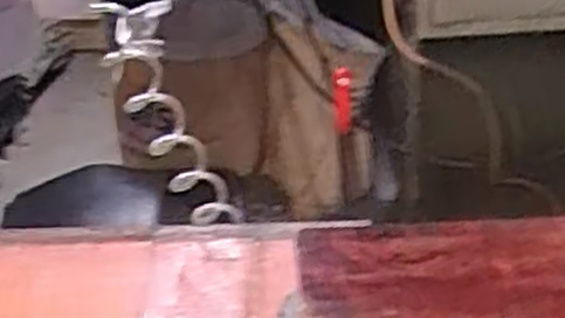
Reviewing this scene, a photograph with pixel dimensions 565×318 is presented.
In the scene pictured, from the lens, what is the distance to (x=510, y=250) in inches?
31.79

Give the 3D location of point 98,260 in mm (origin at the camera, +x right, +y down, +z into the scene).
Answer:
(-250, 139, 1249)

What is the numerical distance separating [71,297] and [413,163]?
1.20 metres

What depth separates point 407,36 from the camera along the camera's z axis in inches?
71.79

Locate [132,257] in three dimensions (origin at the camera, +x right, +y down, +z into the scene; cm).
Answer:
(-20.3, 13.5, 124.6)

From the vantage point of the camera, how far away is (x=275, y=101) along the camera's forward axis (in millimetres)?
2312

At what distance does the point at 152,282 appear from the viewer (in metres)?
1.19

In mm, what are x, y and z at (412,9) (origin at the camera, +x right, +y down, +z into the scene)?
(235, -273, 1719)

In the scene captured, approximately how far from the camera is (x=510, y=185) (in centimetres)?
219.4

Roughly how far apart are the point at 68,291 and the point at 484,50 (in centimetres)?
99.1

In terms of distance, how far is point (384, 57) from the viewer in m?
2.31

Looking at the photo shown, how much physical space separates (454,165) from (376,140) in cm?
19.3

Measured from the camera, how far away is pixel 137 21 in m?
2.52

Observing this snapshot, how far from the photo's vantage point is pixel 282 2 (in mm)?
2447

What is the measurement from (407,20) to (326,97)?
0.58 m

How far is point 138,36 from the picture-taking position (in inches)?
103.58

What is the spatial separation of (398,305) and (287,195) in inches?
72.21

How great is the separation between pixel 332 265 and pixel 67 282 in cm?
54.5
